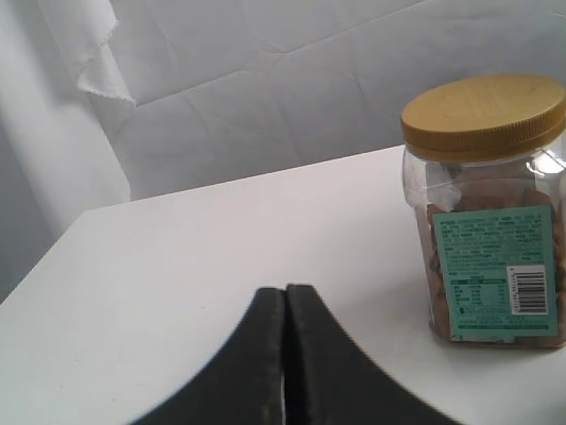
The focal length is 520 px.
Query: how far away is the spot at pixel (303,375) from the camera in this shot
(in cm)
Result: 8.7
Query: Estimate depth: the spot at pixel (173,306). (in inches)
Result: 18.9
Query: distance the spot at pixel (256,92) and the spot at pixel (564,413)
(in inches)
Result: 24.2
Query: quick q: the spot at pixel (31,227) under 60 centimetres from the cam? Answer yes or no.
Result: No.
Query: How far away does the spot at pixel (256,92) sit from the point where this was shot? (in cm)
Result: 79.8
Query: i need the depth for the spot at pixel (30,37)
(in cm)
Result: 73.3
